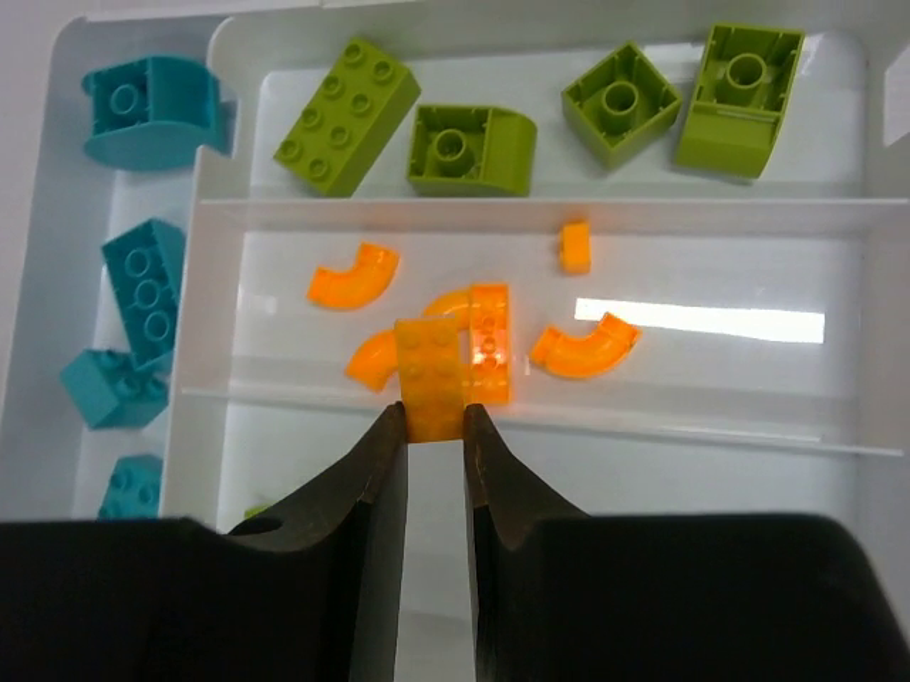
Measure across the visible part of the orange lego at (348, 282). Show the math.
Real span: about 4.2 cm
Opposite edges: (314, 301), (397, 255)
Span in pixels = sqrt((397 - 314)^2 + (301 - 255)^2) = 95 px
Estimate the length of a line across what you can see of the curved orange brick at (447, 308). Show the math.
Real span: about 1.7 cm
Opposite edges: (427, 307), (468, 310)
Span in pixels = sqrt((468 - 427)^2 + (310 - 307)^2) = 41 px
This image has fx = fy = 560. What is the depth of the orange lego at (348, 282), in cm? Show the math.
Distance from the camera = focal length * real span / span in pixels = 560 * 4.2 / 95 = 24.8 cm
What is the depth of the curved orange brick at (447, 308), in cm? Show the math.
Distance from the camera = focal length * real span / span in pixels = 560 * 1.7 / 41 = 23.2 cm
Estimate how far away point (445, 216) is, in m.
0.228
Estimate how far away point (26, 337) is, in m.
0.249
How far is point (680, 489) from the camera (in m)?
0.213
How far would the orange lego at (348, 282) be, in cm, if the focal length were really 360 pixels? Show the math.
Distance from the camera = focal length * real span / span in pixels = 360 * 4.2 / 95 = 15.9 cm
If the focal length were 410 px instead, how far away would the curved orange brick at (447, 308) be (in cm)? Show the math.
Distance from the camera = focal length * real span / span in pixels = 410 * 1.7 / 41 = 17.0 cm
